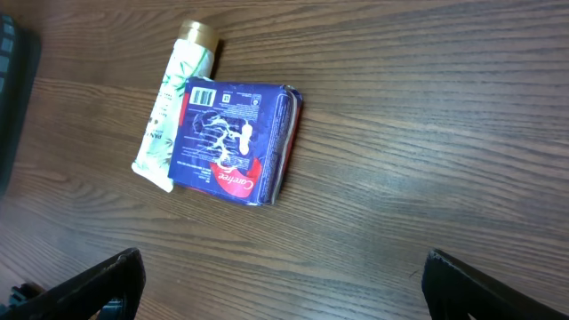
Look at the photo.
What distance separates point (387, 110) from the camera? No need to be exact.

In this image, the depth of point (387, 110) is roughly 29 cm.

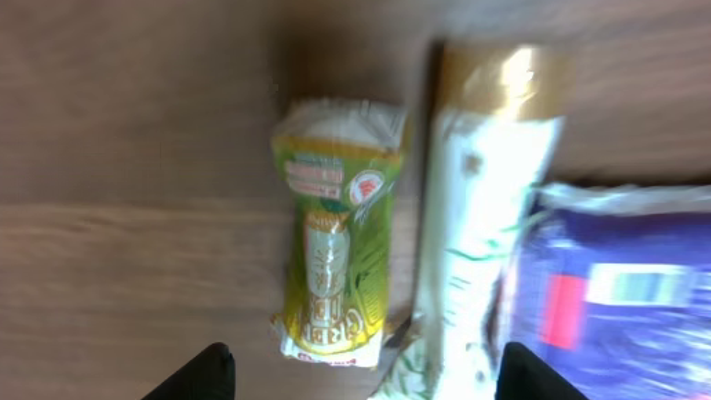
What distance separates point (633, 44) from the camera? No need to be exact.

In this image, the depth of point (633, 44) is roughly 19 cm.

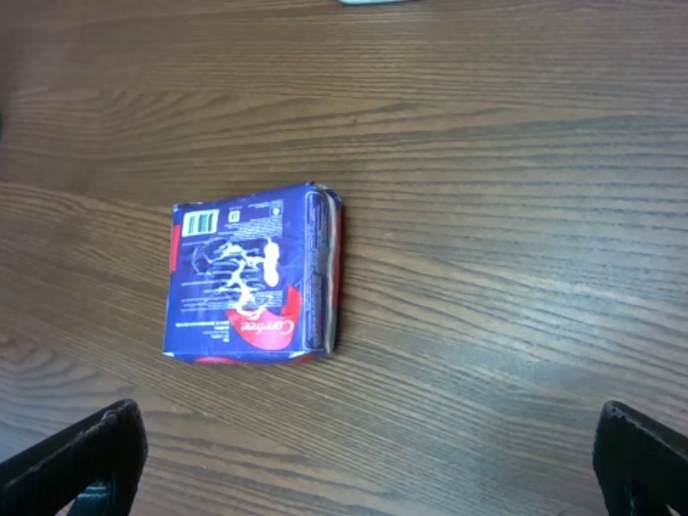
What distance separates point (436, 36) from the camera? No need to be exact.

In this image, the depth of point (436, 36) is roughly 37 cm.

